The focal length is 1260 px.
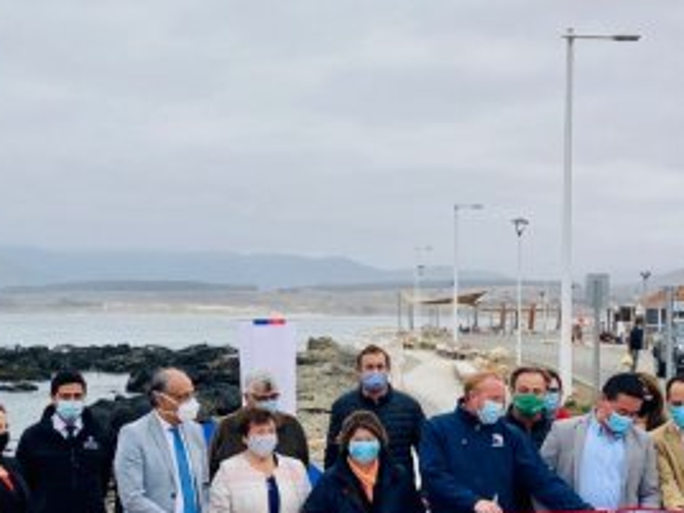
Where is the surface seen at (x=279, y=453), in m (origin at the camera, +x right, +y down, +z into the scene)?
(-0.36, 1.14, 7.17)

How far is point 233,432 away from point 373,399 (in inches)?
39.7

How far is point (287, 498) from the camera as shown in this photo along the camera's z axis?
6.54 meters

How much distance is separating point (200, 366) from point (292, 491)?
55.3 m

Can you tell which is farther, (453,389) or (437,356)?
(437,356)

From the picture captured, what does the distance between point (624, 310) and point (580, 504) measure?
72.1 m

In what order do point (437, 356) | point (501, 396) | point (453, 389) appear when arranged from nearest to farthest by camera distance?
point (501, 396), point (453, 389), point (437, 356)

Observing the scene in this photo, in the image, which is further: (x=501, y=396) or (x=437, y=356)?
(x=437, y=356)

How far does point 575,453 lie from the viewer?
22.2ft

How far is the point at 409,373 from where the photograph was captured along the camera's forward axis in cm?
4103

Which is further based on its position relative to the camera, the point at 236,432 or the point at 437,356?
the point at 437,356

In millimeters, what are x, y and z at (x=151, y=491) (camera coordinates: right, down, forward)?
(-968, 1199, 6306)

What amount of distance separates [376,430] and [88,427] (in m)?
1.58

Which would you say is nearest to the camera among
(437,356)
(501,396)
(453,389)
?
(501,396)

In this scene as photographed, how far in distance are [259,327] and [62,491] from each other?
4.16 metres

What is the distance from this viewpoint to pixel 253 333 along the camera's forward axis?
10.7 meters

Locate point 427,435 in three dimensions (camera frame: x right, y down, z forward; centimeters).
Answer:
(45, 95, 662)

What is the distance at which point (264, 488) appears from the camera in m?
6.52

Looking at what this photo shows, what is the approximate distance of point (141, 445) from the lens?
6.33 m

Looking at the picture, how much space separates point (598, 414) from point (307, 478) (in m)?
1.61

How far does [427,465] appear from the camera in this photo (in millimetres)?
6533

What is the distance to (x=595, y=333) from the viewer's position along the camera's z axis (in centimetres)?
2098

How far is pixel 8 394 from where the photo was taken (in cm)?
5712
